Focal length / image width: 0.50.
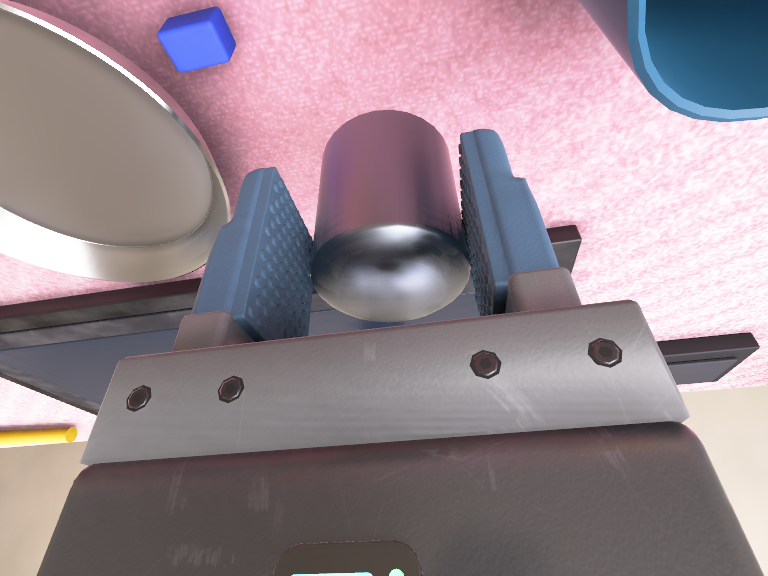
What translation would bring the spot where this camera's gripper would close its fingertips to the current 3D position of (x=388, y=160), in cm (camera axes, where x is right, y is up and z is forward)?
(0.3, 1.3, 0.1)

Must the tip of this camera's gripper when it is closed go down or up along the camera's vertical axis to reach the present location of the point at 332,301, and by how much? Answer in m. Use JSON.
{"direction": "down", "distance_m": 0.033}

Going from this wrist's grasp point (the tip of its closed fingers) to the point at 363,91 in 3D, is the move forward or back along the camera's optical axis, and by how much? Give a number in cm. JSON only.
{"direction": "forward", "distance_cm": 6.3}

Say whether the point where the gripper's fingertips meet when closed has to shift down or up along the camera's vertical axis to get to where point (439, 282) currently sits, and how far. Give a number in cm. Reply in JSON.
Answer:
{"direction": "down", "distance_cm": 2.7}

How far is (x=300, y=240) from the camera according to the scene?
128 millimetres

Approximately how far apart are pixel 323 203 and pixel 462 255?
0.163ft

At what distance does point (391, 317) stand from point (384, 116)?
0.239ft

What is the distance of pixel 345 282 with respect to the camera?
125 mm

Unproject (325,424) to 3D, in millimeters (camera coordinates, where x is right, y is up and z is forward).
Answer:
(-9, -21, 62)

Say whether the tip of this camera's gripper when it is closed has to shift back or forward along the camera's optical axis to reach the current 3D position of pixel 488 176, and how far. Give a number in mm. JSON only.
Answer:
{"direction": "back", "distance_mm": 32}

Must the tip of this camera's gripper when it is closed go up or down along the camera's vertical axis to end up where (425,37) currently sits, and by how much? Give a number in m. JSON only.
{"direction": "up", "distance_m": 0.080}

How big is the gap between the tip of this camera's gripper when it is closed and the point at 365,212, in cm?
1.3

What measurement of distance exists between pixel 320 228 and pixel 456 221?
0.144 ft

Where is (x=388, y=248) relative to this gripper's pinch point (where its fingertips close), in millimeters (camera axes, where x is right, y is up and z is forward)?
(3, -17, -13)

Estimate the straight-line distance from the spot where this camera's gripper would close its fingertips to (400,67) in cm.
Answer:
9.1

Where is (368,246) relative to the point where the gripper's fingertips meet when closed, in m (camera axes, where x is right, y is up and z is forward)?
(-0.003, -0.017, -0.013)

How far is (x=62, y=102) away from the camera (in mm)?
187

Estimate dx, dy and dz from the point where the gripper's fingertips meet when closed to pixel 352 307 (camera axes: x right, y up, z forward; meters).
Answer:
(-0.009, -0.036, 0.009)

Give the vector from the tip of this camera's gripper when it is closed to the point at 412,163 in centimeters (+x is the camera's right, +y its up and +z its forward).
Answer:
(1.1, 1.2, 0.2)

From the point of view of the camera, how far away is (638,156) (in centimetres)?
22.5
